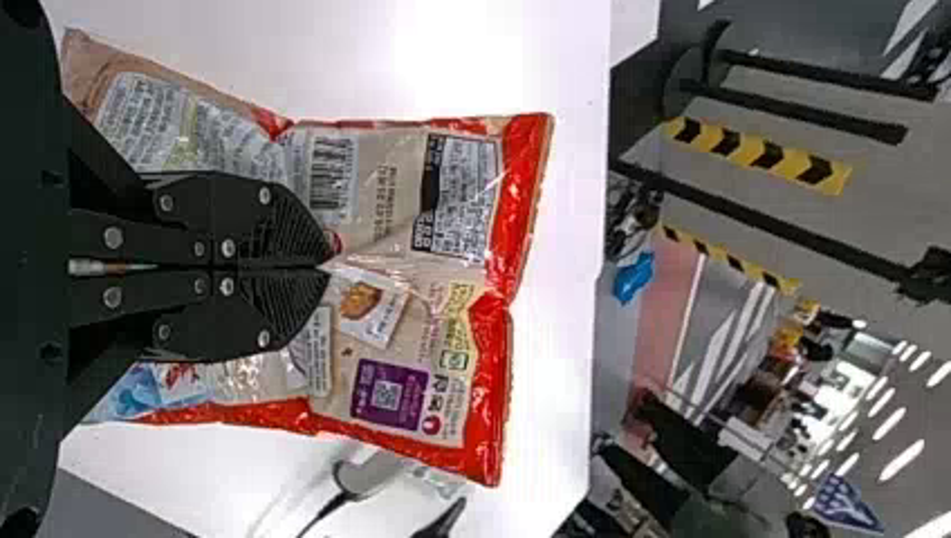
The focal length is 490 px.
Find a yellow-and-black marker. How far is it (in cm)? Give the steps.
Location: (819, 173)
Opposite edges: (667, 125), (845, 182)
Apparent span = √((845 − 667)² + (182 − 125)²) = 187 px
Actual span ≈ 77.5 cm
Distance from the camera = focal length × actual span ÷ apparent span = 490 × 77.5 ÷ 187 = 203.1 cm
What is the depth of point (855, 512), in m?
4.000
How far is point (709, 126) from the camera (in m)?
2.262
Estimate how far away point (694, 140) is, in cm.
230.4
